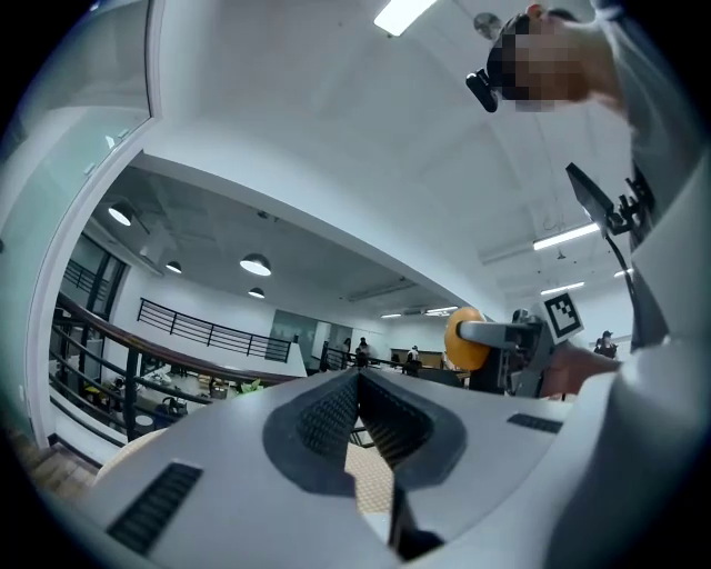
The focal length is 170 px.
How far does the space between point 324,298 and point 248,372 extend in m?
5.75

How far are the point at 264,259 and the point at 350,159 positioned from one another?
186.8 centimetres

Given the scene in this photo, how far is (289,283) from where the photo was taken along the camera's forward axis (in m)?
5.97

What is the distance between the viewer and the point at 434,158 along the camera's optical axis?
1889 mm

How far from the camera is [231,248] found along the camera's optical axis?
4421mm

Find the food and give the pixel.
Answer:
(463, 343)

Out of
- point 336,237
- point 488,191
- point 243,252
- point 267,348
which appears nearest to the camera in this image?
point 336,237

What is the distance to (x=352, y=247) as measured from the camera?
4.941 ft

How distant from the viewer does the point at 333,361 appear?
6.34 m

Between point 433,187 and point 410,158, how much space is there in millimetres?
615

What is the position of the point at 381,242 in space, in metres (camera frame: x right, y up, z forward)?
(0.242, 0.397, 1.553)

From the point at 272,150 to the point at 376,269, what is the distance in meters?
3.94

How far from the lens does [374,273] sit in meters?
5.01

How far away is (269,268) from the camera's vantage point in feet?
8.03

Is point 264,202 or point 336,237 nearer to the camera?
point 264,202

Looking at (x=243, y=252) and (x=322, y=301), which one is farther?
(x=322, y=301)

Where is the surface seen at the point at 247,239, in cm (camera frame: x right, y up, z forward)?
(-294.0, 122.0, 398.3)

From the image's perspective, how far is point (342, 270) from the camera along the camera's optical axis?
507.3cm
